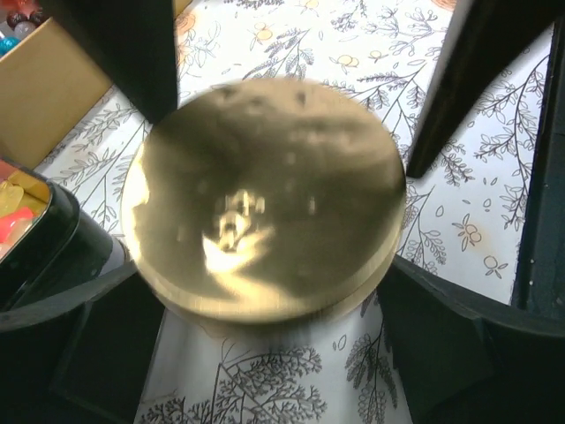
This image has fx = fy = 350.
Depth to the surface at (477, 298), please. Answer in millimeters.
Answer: 92 millimeters
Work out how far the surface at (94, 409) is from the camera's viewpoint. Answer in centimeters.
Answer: 8.7 centimeters
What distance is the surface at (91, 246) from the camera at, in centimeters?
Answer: 13.3 centimeters
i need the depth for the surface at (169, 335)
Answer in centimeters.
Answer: 14.3 centimeters
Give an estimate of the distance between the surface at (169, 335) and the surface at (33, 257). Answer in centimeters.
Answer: 6.0 centimeters
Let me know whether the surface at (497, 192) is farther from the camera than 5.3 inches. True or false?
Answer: true
